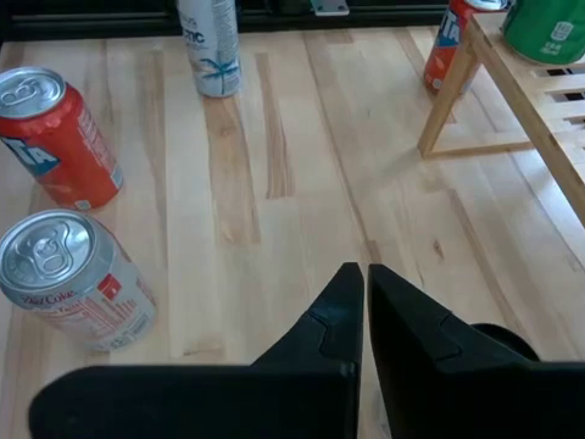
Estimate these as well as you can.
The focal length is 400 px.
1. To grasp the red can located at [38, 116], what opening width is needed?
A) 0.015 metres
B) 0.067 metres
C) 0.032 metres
B
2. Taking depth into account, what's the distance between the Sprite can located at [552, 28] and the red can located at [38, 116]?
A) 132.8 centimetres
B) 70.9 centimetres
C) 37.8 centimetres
C
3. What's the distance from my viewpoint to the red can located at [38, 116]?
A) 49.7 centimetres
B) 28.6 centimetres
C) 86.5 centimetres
B
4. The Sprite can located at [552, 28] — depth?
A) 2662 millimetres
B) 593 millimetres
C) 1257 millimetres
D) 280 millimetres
D
